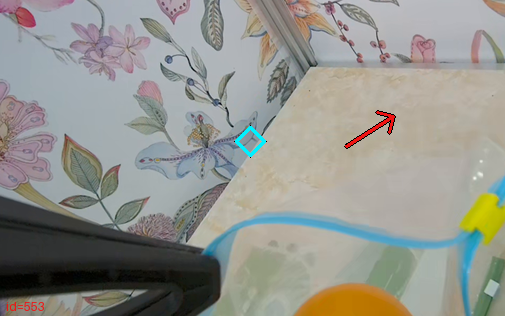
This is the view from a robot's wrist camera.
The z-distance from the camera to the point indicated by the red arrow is 51.4 centimeters.
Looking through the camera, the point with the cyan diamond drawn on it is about 74.5 centimeters away.
